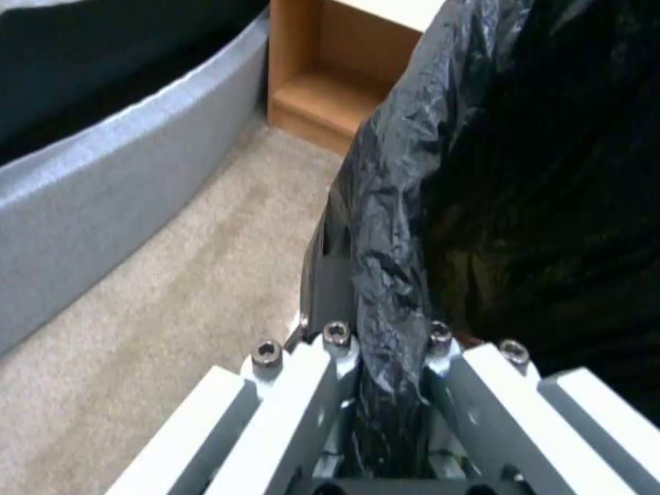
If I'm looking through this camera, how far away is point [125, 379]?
Its depth is about 19.5 in.

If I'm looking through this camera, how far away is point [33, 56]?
Its depth is about 16.9 in.

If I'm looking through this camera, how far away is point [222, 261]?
Its depth is about 25.7 in.

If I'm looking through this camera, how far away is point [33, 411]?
Its depth is about 17.9 in.

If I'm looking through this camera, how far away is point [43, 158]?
Its depth is about 18.1 in.

